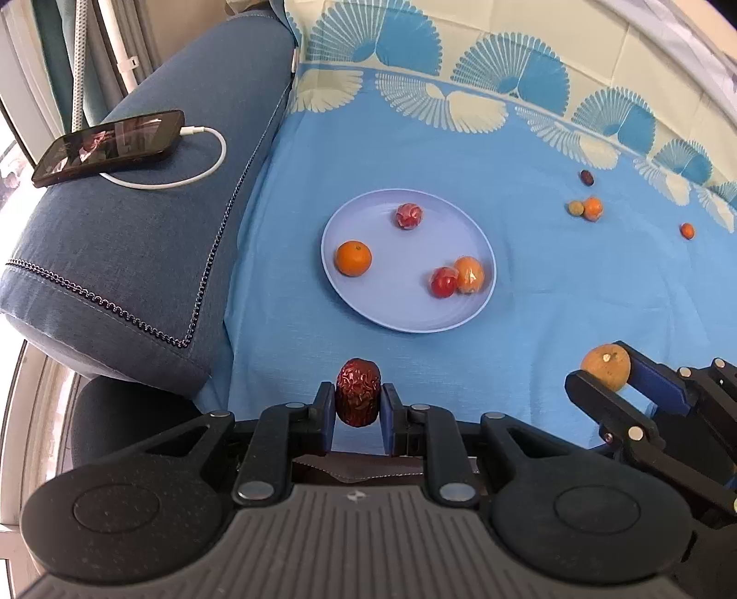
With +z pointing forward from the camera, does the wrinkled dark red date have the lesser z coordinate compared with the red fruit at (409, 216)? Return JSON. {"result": "yes"}
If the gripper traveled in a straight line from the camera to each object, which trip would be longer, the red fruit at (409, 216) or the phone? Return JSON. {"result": "the red fruit"}
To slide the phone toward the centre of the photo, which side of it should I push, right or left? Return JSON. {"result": "left"}
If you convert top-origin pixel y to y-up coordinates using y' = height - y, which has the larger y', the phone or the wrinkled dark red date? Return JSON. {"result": "the phone"}
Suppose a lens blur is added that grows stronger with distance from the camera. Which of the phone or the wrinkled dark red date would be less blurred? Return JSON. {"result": "the wrinkled dark red date"}
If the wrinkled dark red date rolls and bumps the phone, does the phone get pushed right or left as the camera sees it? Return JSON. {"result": "left"}
